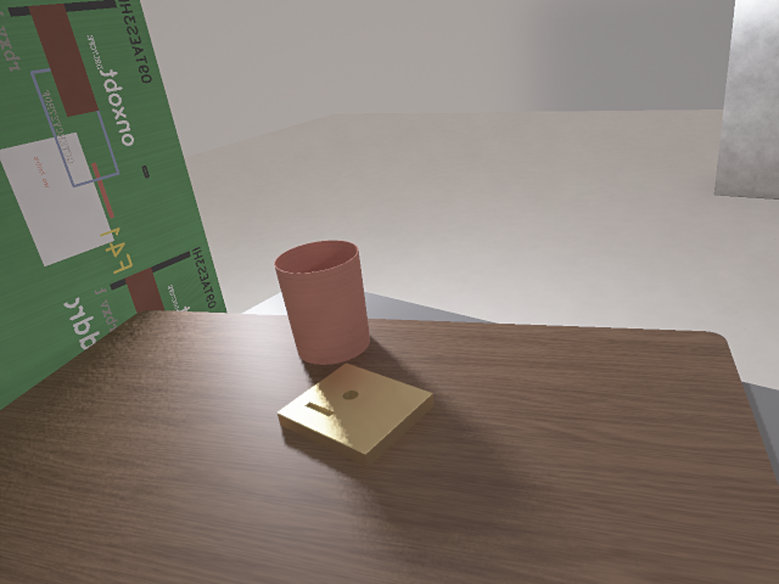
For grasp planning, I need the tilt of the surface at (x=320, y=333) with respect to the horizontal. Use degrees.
88
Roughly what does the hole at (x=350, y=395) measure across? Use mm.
14
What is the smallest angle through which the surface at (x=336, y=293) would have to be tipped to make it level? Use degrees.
88
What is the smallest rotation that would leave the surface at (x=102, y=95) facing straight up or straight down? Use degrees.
90
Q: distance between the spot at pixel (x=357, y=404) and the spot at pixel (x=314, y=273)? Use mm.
127
